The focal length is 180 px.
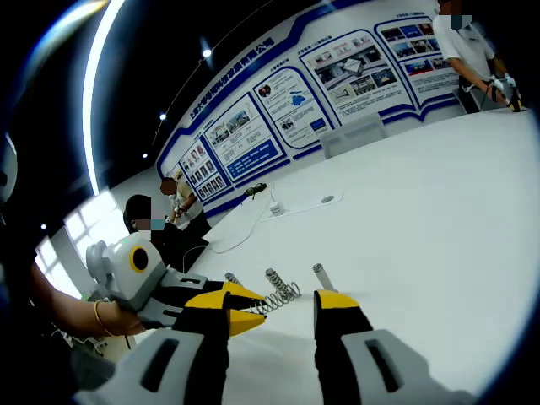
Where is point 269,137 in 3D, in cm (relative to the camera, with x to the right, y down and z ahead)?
(-5.3, -98.5, 233.7)

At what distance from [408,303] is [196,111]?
3418 millimetres

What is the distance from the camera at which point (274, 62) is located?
1680 mm

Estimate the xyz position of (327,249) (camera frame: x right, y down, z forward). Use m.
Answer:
(0.096, 0.072, 0.299)

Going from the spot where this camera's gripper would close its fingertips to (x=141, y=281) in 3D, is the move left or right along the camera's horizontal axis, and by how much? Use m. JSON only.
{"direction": "left", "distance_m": 0.135}

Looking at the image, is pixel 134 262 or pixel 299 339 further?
pixel 299 339

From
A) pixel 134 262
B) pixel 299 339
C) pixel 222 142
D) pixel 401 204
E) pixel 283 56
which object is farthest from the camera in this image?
pixel 222 142

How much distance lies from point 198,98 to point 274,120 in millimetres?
1511

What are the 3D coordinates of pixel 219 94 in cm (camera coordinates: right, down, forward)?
(-82.9, -177.3, 224.1)

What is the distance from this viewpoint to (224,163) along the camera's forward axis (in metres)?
2.937

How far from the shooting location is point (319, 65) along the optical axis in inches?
59.27

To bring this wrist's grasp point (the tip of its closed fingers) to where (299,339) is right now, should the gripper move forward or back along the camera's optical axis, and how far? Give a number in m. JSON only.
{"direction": "forward", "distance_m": 0.040}

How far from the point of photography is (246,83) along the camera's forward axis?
6.555 feet

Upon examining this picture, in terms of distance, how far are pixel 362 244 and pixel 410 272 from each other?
0.343 ft

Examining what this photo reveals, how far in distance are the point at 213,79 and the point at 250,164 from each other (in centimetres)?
156.7

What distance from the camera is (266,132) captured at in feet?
7.577

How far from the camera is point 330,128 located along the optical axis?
6.278 feet

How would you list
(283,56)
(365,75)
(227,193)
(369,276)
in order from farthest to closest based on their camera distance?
(227,193)
(283,56)
(365,75)
(369,276)

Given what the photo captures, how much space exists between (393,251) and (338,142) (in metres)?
0.930

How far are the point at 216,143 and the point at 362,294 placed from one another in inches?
121.09

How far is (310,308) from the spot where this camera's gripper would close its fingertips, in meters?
0.113

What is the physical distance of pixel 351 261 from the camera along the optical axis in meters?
0.239

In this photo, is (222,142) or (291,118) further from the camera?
(222,142)

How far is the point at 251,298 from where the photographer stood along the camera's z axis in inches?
6.27

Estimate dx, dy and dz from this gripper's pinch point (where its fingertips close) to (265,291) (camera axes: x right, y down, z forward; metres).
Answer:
(-0.018, 0.081, 0.156)

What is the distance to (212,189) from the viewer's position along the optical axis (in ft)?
11.332

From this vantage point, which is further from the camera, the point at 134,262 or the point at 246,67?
the point at 246,67
